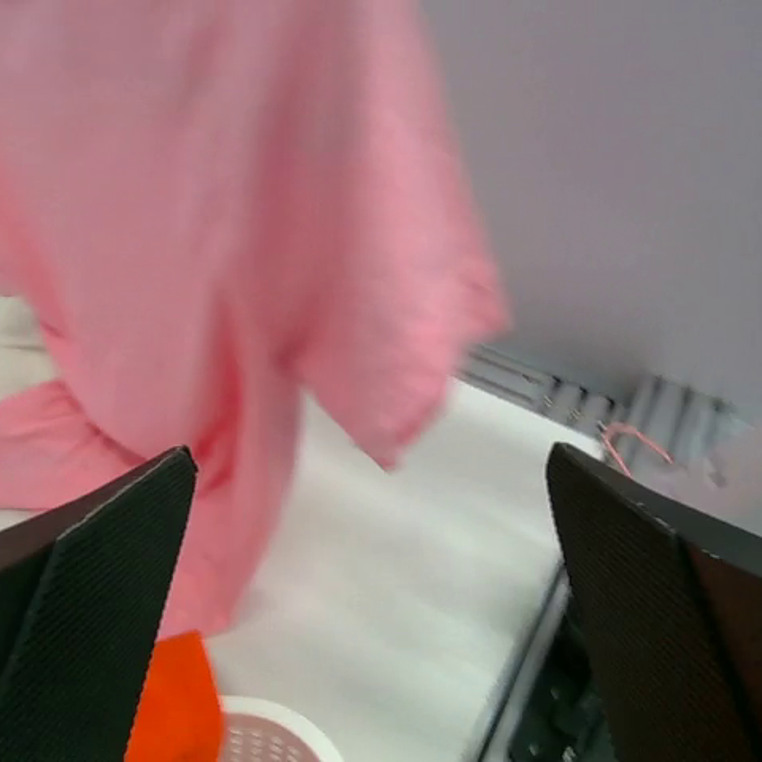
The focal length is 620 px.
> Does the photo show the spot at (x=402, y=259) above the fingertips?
Yes.
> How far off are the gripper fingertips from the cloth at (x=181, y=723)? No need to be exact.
260 mm.
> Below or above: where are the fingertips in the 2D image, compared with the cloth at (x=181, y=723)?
Above.
